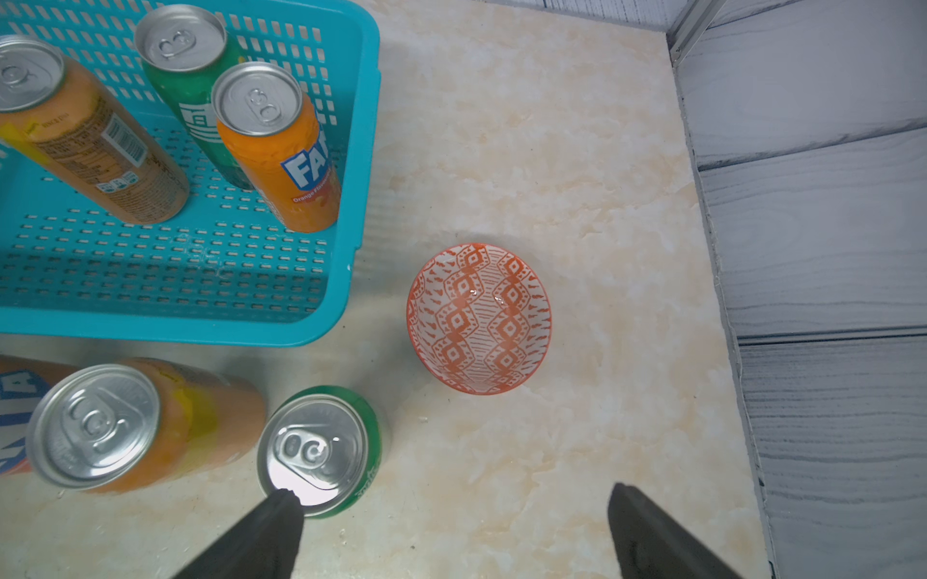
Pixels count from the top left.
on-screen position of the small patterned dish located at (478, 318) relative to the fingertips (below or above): above
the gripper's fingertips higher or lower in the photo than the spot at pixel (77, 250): lower
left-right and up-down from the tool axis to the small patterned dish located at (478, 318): 1.7cm right, then 5.4cm down
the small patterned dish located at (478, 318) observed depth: 29.8cm
